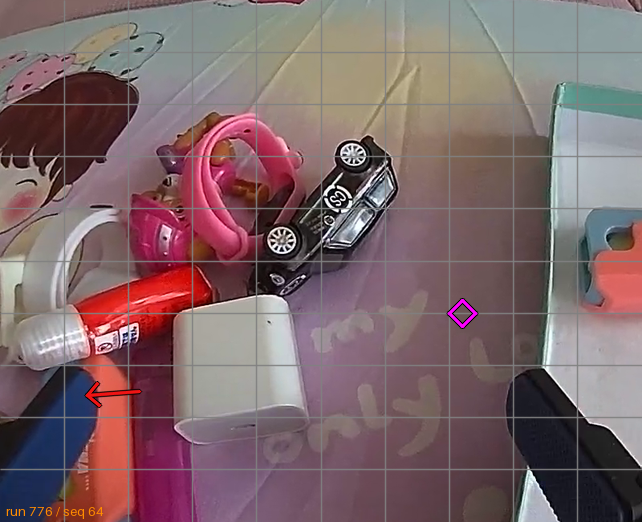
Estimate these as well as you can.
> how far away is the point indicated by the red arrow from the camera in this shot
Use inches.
The point indicated by the red arrow has a depth from the camera of 4.0 inches.
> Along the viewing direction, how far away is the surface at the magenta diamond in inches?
The camera sees the surface at the magenta diamond at a depth of 6.8 inches.
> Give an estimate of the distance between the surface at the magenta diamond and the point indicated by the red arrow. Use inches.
Straight-line distance, the surface at the magenta diamond to the point indicated by the red arrow: 5.0 inches.
